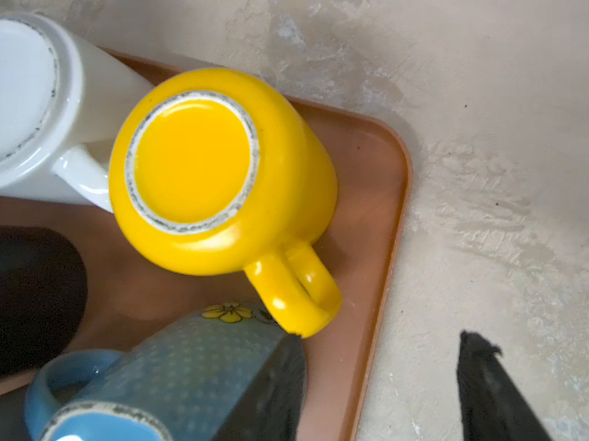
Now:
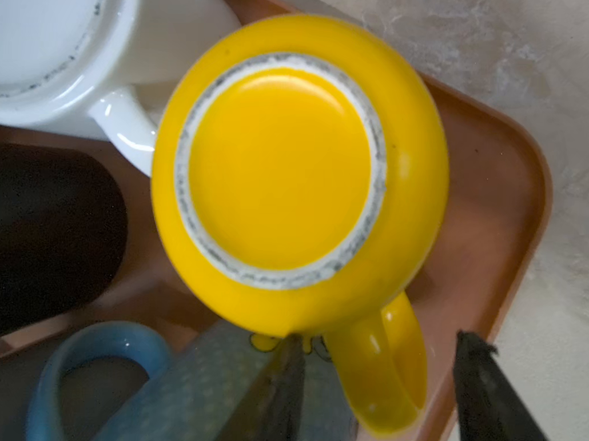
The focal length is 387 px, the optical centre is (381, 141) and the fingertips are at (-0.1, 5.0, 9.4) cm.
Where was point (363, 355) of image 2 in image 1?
[274, 274]
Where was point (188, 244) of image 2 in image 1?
[140, 221]
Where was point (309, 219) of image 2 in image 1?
[218, 182]
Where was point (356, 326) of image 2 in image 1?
[265, 254]
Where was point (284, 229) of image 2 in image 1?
[202, 193]
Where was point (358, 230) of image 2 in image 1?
[247, 182]
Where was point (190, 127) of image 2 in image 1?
[132, 149]
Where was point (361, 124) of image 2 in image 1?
[240, 121]
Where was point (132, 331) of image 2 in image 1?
[100, 357]
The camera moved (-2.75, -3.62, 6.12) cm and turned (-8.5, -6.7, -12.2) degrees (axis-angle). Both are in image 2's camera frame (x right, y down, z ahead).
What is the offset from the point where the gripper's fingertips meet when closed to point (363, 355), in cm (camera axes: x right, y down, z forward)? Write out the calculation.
In image 1: (274, 274)
Lens distortion: small
With the camera's turn undone = (274, 274) rotated by (8.5, 6.7, 12.2) degrees = (306, 191)
Parallax in y = 191 - 355 = -164 px
Pixels from centre = 191 - 141 = 50 px
Depth = (focal length * move down - pixels from centre * move ahead) / parallax = (387 * (-3.62) - 50 * 6.12) / (-164) = (-1400.94 - 306) / (-164) = -1706.94 / (-164) = 10.4 cm
Right of the camera: about -0.5 cm
Down from the camera: about 5.4 cm
From the fingertips = (right, down, depth) - fingertips = (-0.5, 5.4, 10.4) - (-0.1, 5.0, 9.4) = (-0.4, 0.4, 1.0) cm
Would the fingertips close on that exact spot? maybe
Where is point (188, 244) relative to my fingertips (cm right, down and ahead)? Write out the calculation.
In image 1: (140, 221)
Lens distortion: small
With the camera's turn undone = (140, 221) rotated by (8.5, 6.7, 12.2) degrees = (196, 116)
Parallax in y = 116 - 244 = -128 px
Pixels from centre = 116 - 141 = -25 px
Depth = (focal length * move down - pixels from centre * move ahead) / parallax = (387 * (-3.62) - (-25) * 6.12) / (-128) = (-1400.94 - (-153)) / (-128) = -1247.94 / (-128) = 9.7 cm
Right of the camera: about -4.9 cm
Down from the camera: about 2.4 cm
From the fingertips = (right, down, depth) - fingertips = (-4.9, 2.4, 9.7) - (-0.1, 5.0, 9.4) = (-4.8, -2.6, 0.3) cm
Would the fingertips close on that exact spot? no
